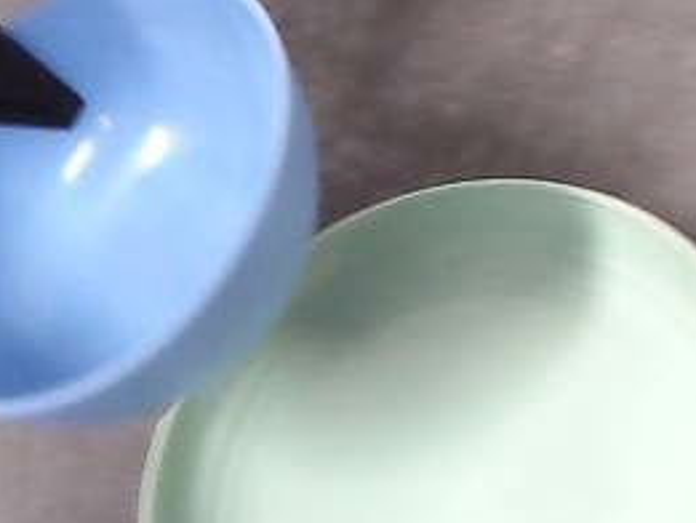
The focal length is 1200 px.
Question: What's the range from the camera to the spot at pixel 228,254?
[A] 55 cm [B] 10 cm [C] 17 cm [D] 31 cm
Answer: D

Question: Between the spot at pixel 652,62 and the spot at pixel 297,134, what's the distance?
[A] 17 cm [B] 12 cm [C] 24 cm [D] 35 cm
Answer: A

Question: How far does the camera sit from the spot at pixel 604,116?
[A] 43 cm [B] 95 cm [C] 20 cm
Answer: A

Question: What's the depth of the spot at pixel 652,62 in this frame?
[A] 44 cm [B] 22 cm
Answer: A

